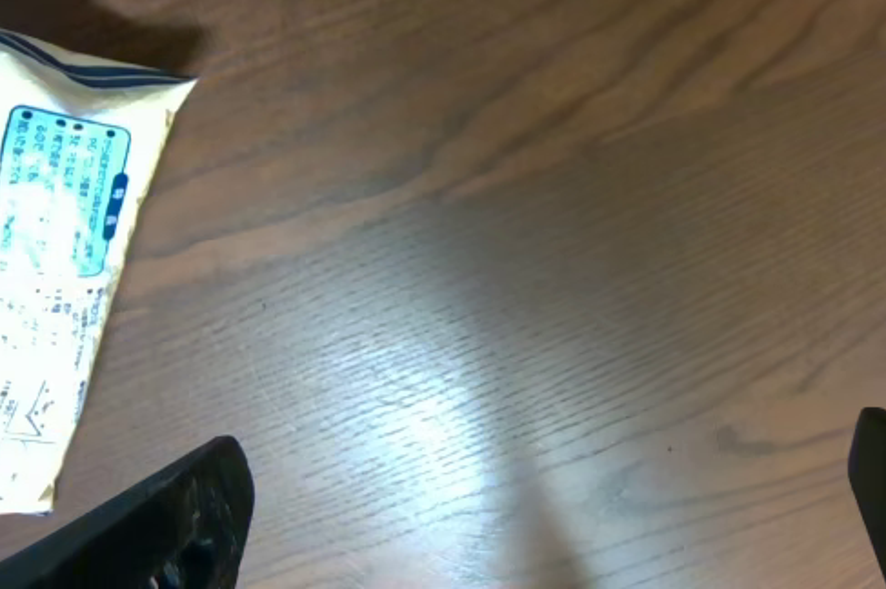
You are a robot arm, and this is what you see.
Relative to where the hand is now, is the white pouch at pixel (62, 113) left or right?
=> left
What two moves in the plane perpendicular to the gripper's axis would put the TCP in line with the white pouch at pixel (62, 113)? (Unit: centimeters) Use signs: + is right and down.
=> -15.8, -3.4
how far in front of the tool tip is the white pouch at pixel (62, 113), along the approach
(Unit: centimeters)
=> 12.5
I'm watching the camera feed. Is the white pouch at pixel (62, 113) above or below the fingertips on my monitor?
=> above
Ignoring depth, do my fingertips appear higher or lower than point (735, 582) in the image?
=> higher
